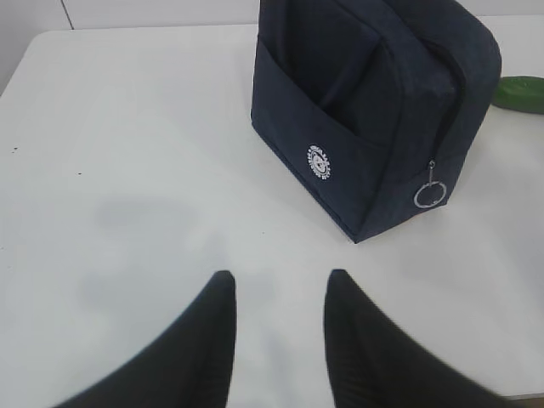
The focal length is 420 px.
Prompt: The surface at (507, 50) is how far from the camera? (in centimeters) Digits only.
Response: 62.4

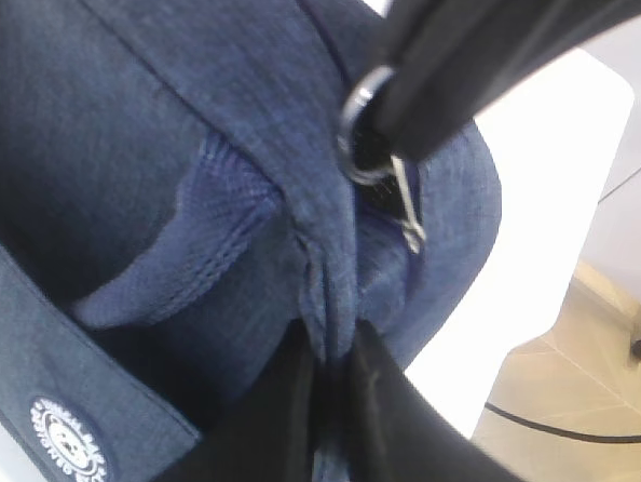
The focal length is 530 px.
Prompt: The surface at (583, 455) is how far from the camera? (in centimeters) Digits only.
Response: 127.3

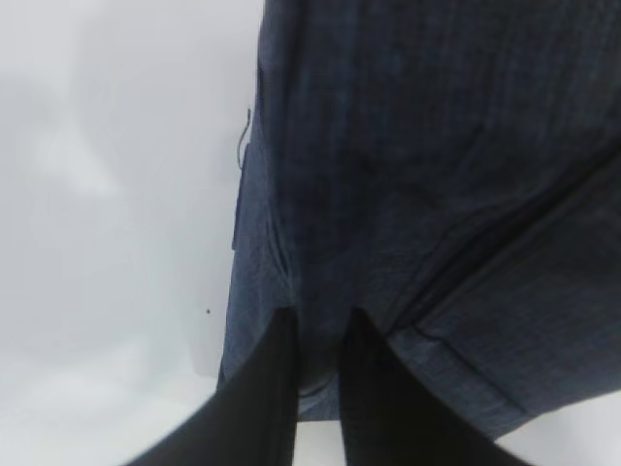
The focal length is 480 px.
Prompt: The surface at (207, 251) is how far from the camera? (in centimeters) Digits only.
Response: 24.0

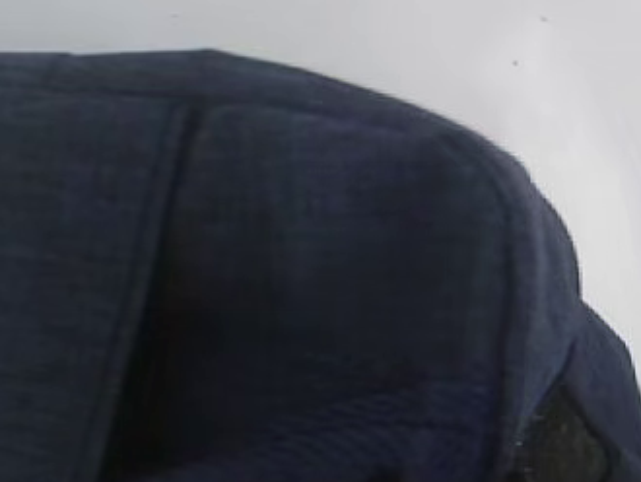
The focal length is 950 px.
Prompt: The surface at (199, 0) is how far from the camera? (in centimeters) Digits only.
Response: 35.3

